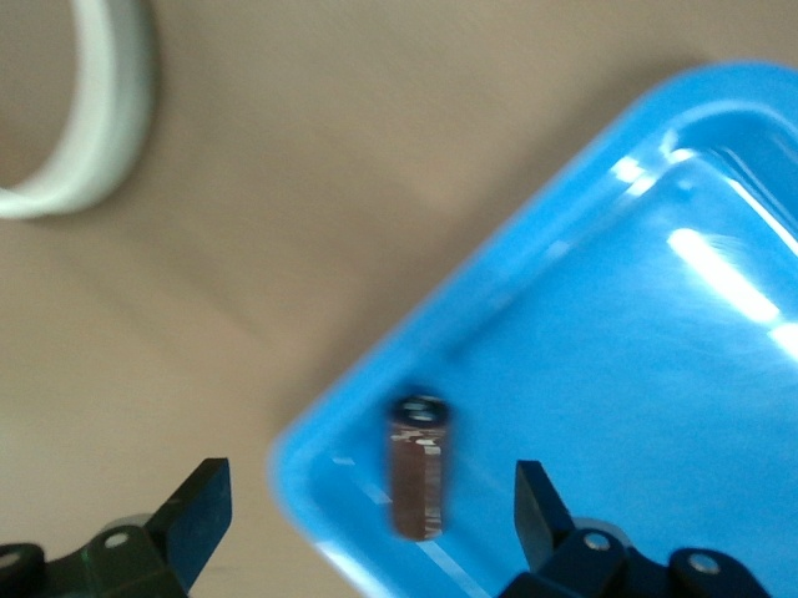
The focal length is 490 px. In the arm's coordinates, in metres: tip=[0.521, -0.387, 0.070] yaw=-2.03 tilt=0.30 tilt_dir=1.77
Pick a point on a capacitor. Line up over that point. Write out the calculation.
Capacitor: pixel (418, 467)
Where the gripper would land: (398, 434)
Gap right in the picture: about 0.008 m
Gap up in the picture: about -0.014 m
Picture right, in the arm's axes = (cos(yaw), sin(yaw)) = (cos(-2.03), sin(-2.03)) = (-0.443, -0.896)
Picture up, in the arm's axes = (-sin(yaw), cos(yaw)) = (0.896, -0.443)
Move = gap right * picture right + gap up * picture up = 0.008 * (-0.443, -0.896) + (-0.014) * (0.896, -0.443) = (-0.016, -0.001) m
Target = tip + move = (0.521, -0.387) + (-0.016, -0.001) = (0.505, -0.388) m
Distance to move = sqrt((-0.016)^2 + (-0.001)^2) = 0.016 m
Lined up before the move (within 0.02 m)? 0.016 < 0.02, so yes
